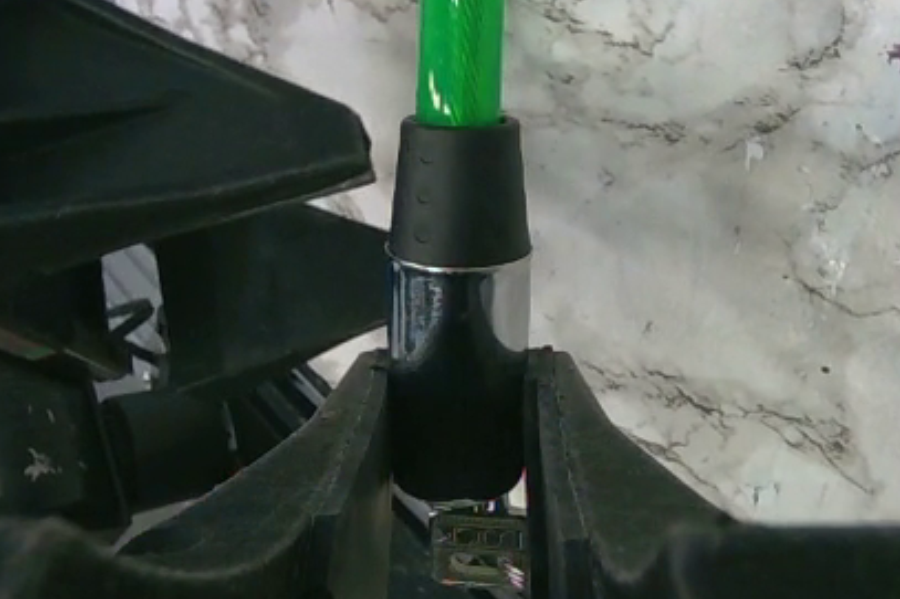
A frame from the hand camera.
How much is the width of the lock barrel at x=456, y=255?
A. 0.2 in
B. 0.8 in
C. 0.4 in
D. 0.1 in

B. 0.8 in

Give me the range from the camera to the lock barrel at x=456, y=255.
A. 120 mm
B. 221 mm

A. 120 mm

